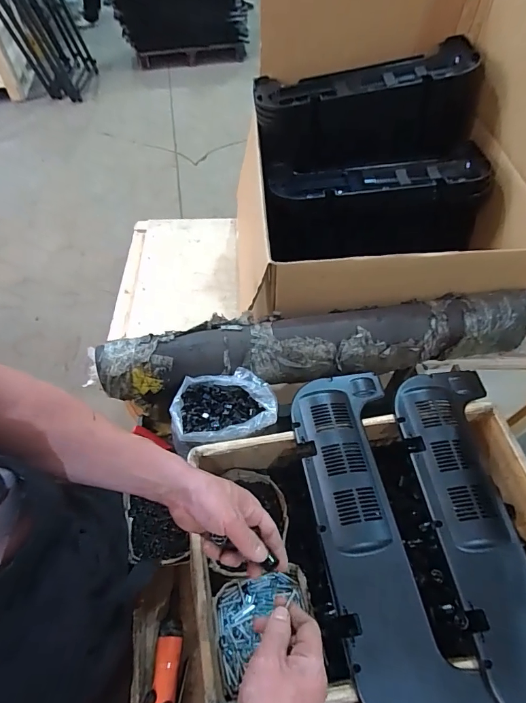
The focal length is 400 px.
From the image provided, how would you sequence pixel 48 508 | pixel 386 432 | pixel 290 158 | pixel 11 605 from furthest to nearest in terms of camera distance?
pixel 290 158 > pixel 386 432 > pixel 48 508 > pixel 11 605

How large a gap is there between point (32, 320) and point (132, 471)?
1.790m

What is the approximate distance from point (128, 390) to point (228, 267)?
1.758ft

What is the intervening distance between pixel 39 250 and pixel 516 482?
2433 mm

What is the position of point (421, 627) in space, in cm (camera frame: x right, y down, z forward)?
(20.3, 35.5, 51.1)

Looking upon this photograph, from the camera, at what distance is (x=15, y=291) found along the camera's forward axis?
6.719ft

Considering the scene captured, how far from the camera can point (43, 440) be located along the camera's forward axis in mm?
429

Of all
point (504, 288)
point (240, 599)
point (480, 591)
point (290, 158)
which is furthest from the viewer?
point (290, 158)

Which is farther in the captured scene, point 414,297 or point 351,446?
point 414,297

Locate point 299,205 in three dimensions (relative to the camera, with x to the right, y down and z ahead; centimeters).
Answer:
(7.9, -32.0, 91.2)

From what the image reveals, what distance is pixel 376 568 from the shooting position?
542 millimetres

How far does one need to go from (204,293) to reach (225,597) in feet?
2.354

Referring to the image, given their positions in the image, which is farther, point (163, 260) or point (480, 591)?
point (163, 260)

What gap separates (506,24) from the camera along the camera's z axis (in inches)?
35.54

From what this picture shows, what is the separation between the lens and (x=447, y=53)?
0.956m

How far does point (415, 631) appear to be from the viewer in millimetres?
507

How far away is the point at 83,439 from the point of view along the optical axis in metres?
0.448

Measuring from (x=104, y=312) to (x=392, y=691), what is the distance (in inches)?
73.25

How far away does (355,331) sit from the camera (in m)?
0.755

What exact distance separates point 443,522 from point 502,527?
0.084 meters

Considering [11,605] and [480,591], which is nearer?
[11,605]

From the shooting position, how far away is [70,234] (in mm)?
2327

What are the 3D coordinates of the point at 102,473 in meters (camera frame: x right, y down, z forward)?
(-0.188, 0.143, 0.460)
